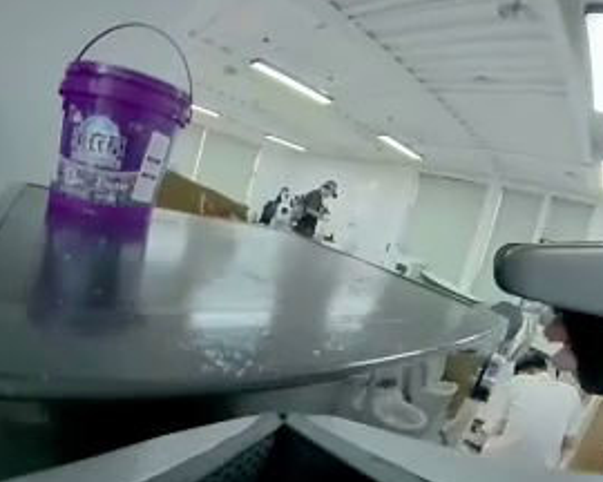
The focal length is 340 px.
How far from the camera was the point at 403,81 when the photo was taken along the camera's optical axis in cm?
325.4

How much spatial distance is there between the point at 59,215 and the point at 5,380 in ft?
0.935

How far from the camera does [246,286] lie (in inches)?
10.22

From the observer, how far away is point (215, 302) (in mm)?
203

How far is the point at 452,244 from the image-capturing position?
566.4cm

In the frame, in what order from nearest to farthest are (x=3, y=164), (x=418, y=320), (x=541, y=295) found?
(x=541, y=295)
(x=418, y=320)
(x=3, y=164)

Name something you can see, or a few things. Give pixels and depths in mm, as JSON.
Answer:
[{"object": "purple bucket", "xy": [121, 132], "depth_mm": 330}]

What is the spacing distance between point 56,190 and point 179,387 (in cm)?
34.3

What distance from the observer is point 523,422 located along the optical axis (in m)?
1.340

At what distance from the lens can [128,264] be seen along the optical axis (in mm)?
224

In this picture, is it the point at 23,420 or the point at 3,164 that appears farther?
the point at 3,164

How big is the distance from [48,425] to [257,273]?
233 millimetres

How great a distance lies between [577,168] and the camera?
11.905 feet

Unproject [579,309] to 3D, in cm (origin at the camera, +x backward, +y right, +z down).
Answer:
(-12.2, 12.0, 2.9)

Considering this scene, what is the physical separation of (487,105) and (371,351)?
394.3 cm

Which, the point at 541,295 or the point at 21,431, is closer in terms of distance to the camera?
the point at 21,431

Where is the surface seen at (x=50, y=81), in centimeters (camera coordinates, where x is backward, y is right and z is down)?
(-102.2, -95.1, -62.1)

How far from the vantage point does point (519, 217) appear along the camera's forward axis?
16.665ft
